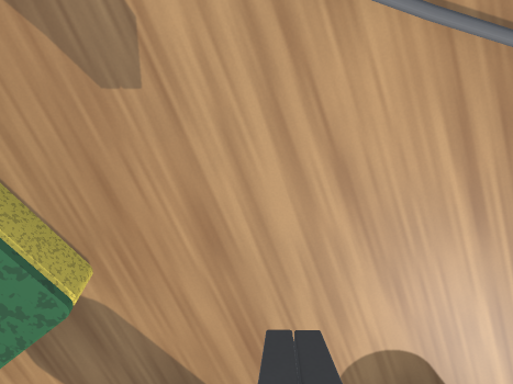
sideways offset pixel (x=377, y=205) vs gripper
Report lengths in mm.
Right by 35 mm
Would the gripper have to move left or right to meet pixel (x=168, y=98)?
Left
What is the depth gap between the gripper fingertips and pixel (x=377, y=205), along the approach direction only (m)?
Around 0.07 m
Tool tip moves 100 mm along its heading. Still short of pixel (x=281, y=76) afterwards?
Nope
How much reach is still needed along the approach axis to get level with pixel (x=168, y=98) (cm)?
Around 7 cm
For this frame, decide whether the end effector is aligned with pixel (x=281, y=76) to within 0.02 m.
Nope
